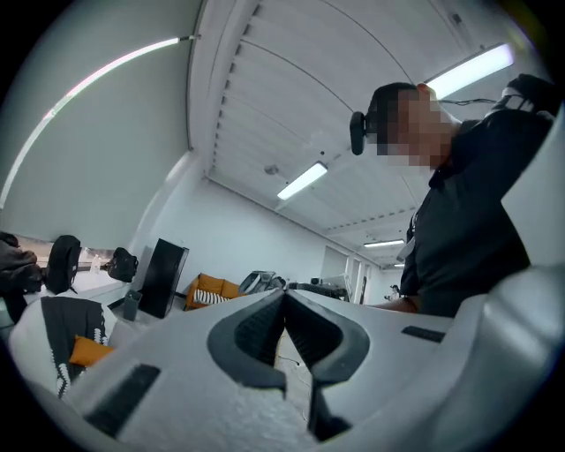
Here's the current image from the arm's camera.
How distant is point <225, 188> from point <308, 228> (feet)? Just the number. 8.1
Which one is deeper in the image, point <285, 116> or point <308, 228>? point <308, 228>
From the viewpoint of this shot, is point <252, 179> under 20 feet away? Return a boolean. true
Which is nearer in depth, point <222, 150> or point <225, 188>? point <222, 150>
